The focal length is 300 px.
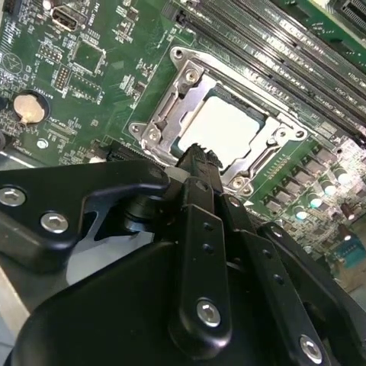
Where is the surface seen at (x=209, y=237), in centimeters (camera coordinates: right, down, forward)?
(0.8, 1.6, 8.8)

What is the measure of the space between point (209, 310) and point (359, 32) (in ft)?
0.569

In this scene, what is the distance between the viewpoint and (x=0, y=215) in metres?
0.064

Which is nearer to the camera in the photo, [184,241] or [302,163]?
[184,241]

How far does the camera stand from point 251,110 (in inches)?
7.45

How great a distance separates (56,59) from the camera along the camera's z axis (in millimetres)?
181

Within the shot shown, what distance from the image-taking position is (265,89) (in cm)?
18.4

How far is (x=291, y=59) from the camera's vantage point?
0.172 meters

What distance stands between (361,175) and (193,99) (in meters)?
0.133

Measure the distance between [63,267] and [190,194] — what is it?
0.174 feet

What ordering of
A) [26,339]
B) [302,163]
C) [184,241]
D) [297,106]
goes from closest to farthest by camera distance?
[26,339], [184,241], [297,106], [302,163]

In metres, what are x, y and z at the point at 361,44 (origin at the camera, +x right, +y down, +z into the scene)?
(0.082, -0.064, 0.139)

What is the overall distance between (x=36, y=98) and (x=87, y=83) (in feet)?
0.114

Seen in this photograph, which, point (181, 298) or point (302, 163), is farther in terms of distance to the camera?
point (302, 163)

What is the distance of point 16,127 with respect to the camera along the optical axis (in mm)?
208

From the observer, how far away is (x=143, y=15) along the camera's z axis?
16.5 centimetres

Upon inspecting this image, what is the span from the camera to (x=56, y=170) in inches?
3.35

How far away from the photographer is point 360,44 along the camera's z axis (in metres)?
0.139

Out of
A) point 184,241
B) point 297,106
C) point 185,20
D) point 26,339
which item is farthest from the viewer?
point 297,106

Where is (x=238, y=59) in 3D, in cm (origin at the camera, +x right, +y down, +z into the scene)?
(3.2, -7.2, 17.4)

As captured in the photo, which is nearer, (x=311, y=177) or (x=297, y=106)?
(x=297, y=106)

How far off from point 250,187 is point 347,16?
11.9 centimetres

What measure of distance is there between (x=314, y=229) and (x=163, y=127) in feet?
0.489
